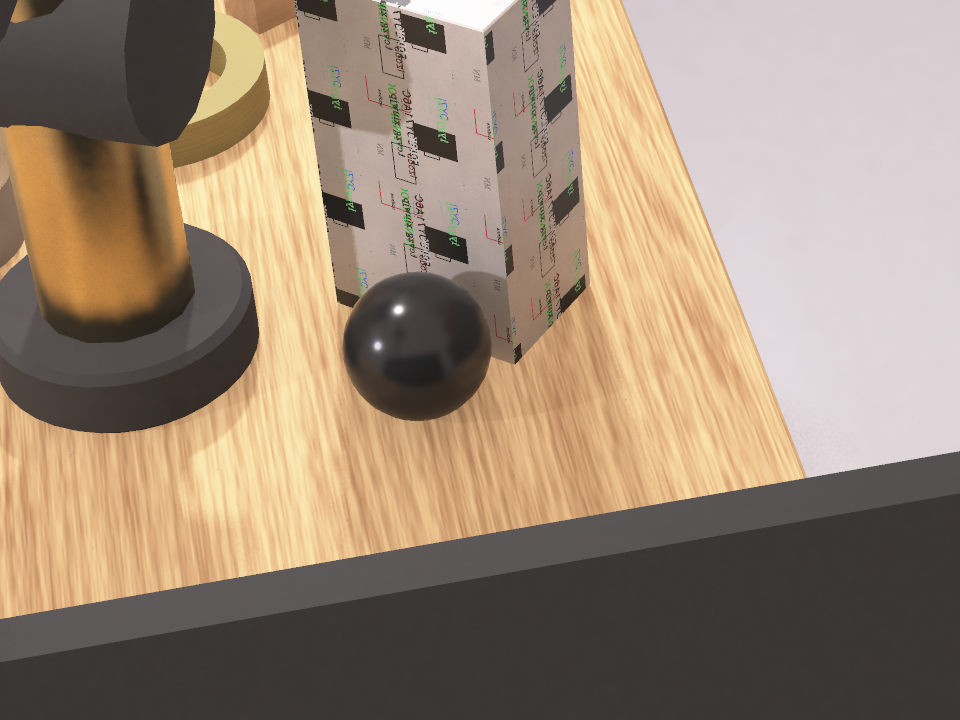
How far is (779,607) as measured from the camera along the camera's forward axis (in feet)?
3.19

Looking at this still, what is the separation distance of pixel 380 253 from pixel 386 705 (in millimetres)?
395

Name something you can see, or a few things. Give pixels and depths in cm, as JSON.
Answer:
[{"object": "ball", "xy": [416, 346], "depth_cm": 125.3}]

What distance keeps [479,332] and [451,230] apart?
0.05 metres

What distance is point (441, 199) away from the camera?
128.2cm

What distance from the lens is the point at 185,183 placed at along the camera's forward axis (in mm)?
1453

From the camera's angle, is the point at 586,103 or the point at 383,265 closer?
the point at 383,265

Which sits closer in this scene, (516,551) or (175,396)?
(516,551)

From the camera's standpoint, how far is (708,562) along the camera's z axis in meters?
0.95

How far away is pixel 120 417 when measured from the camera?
1298mm

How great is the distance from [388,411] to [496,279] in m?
0.08

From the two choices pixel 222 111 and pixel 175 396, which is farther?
pixel 222 111

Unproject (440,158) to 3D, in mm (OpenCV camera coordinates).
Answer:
(-17, -89, 1267)

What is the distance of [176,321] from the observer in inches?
51.63

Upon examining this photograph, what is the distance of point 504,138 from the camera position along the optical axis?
1.25m

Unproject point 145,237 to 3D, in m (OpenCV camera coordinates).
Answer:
(-0.148, -0.054, 1.276)

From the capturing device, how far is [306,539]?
124.4 centimetres

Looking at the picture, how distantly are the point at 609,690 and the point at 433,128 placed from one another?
0.35 metres
